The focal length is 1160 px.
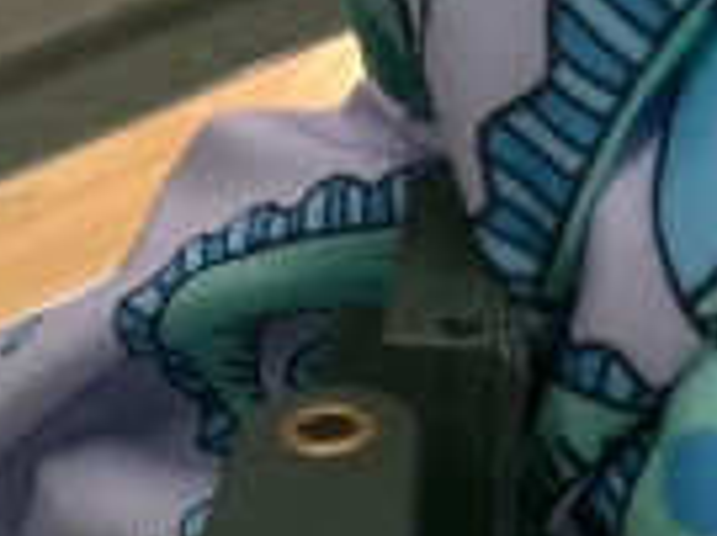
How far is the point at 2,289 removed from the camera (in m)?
0.51

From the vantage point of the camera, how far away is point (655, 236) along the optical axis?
0.259 feet

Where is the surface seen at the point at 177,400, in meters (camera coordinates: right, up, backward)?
(-0.019, -0.014, -0.131)

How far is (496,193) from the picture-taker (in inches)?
3.28

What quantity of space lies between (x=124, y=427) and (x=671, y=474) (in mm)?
71

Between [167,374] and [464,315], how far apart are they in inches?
2.11

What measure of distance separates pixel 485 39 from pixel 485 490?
0.03 meters

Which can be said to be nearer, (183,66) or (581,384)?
(581,384)

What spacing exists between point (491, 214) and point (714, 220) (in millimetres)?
16

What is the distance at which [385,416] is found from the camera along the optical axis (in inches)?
2.86

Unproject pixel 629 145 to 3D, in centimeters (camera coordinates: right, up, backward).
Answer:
(1.9, 0.9, -8.0)

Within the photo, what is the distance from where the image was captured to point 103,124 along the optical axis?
143.5cm

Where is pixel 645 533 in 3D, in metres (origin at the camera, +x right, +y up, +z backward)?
(0.021, -0.019, -0.084)

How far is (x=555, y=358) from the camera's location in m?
0.09

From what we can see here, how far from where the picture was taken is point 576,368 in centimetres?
8.4

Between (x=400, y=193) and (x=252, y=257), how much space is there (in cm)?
1.6

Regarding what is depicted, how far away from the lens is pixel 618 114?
78 millimetres

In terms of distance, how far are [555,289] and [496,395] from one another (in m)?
0.01

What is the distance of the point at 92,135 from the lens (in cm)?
142.1

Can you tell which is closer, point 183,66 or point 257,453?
point 257,453
